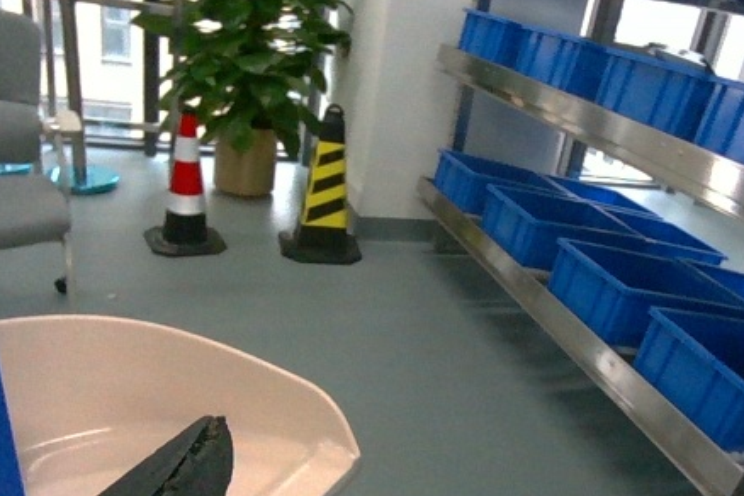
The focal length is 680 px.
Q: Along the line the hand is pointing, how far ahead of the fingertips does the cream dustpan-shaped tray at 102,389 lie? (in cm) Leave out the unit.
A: 17
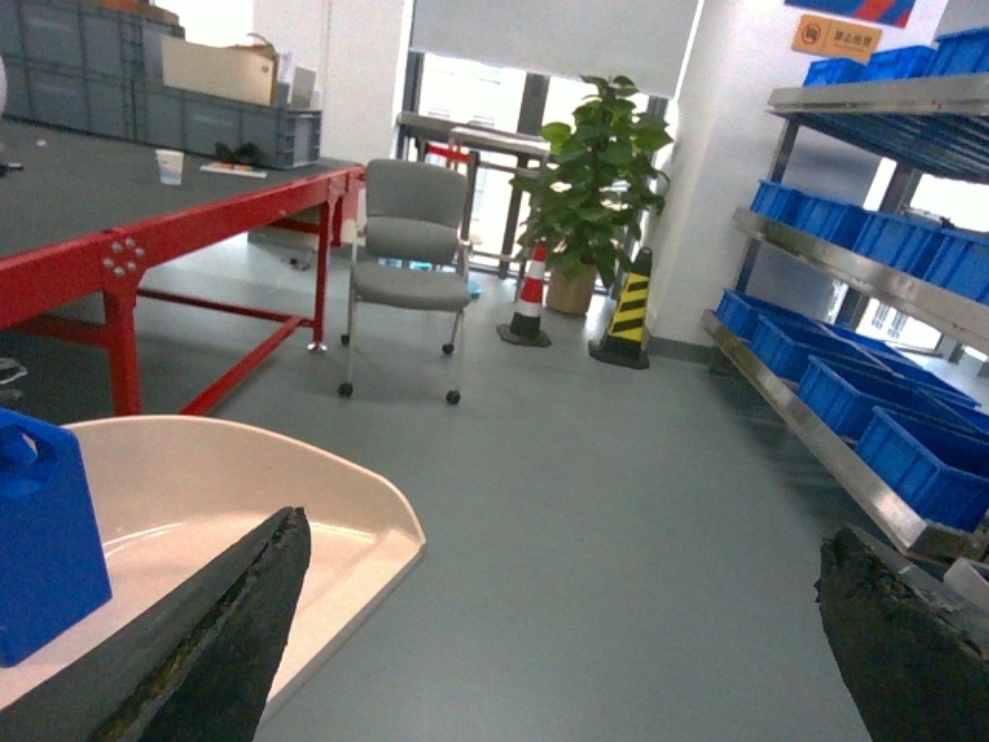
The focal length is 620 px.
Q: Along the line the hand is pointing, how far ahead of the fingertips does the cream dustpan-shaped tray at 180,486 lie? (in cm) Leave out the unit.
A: 17
